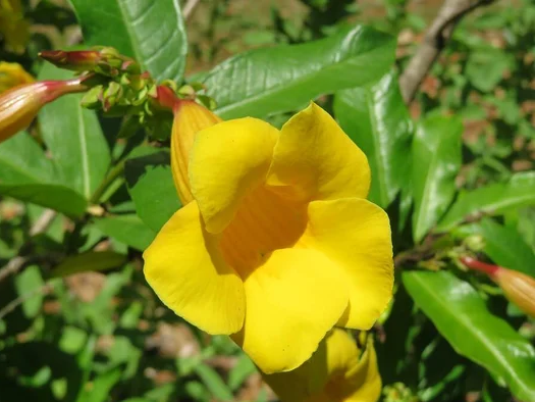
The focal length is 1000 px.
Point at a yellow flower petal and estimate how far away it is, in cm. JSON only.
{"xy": [195, 274], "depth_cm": 27.3}
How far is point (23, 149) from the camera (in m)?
0.368
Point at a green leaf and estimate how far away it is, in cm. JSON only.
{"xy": [299, 72], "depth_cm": 35.3}
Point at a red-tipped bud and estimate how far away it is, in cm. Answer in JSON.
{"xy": [183, 135], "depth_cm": 29.5}
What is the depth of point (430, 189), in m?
0.392
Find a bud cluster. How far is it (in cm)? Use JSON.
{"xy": [125, 88], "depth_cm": 31.0}
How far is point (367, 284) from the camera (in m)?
0.288
